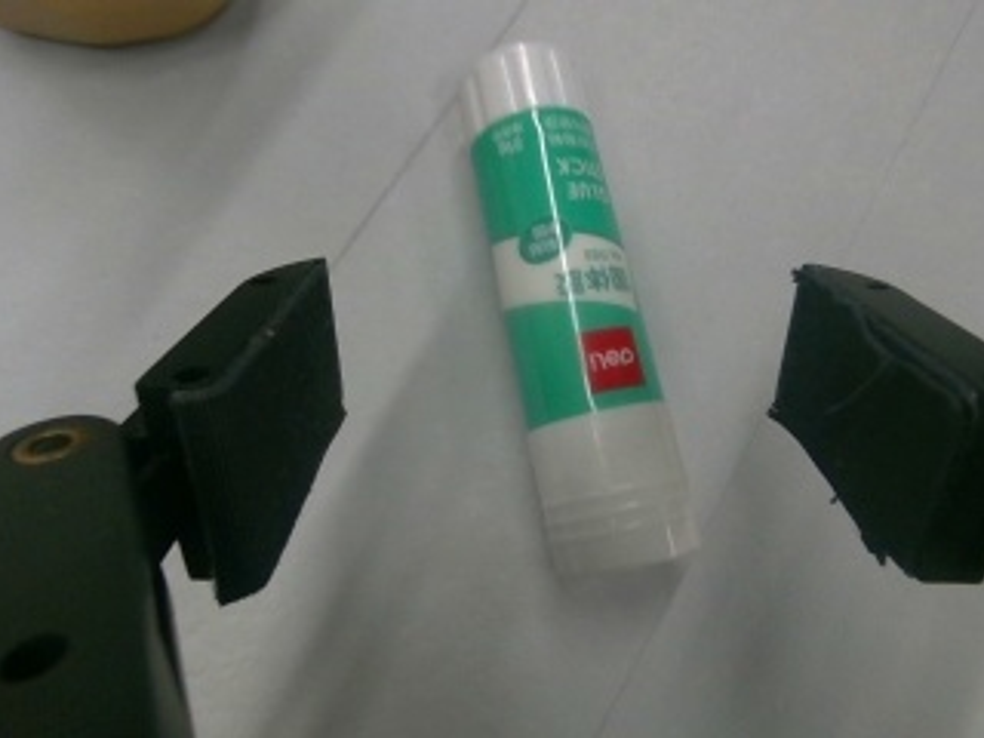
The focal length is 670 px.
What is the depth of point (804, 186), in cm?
14.6
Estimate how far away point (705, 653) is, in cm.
12.4
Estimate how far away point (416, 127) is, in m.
0.144
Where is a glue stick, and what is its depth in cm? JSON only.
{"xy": [573, 302], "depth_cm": 11.3}
